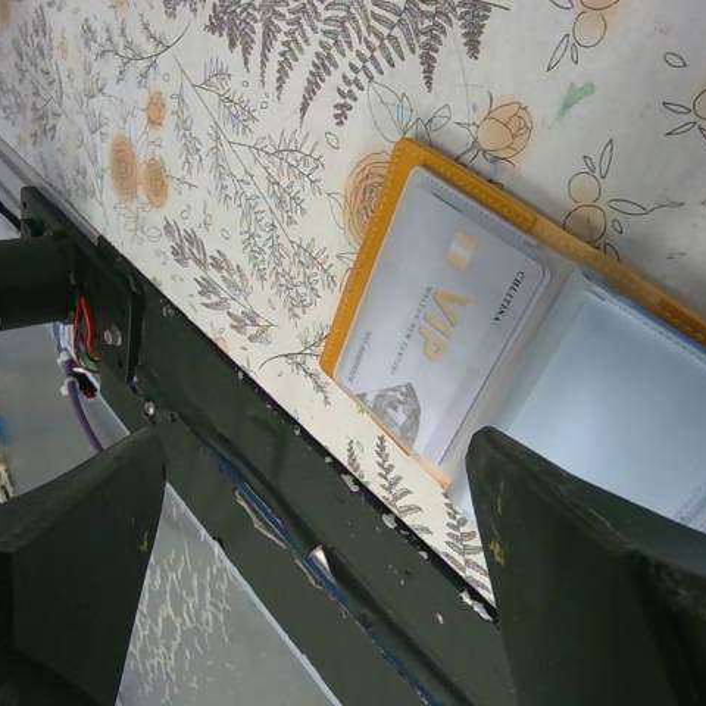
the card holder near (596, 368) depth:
174 mm.
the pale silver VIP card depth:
206 mm.
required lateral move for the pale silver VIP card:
Right.
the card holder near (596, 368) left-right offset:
77 mm right.
